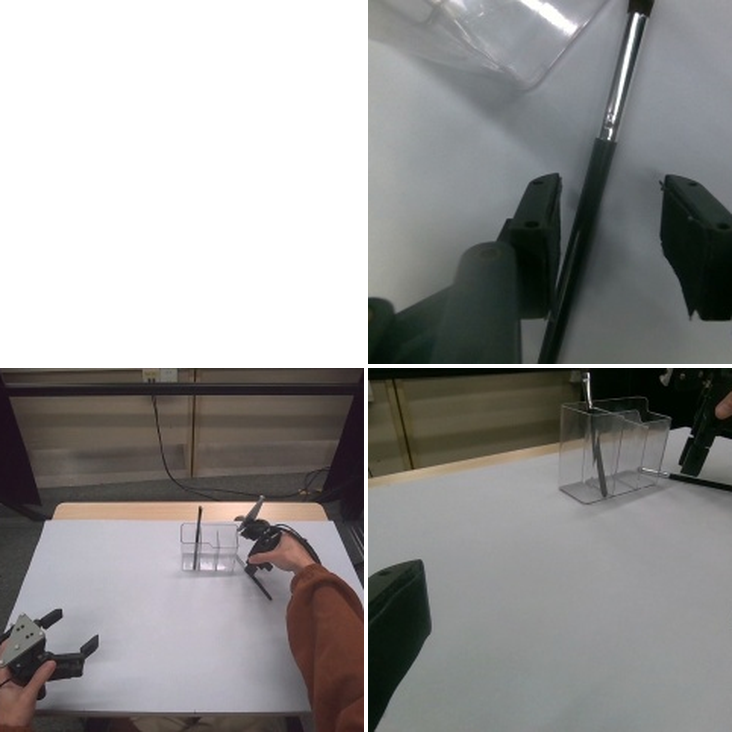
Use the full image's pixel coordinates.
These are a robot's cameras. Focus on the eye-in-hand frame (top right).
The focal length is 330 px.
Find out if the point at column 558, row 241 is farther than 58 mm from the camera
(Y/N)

Y

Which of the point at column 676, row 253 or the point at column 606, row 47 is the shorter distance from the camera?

point at column 676, row 253

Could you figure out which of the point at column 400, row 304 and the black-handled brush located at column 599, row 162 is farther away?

point at column 400, row 304

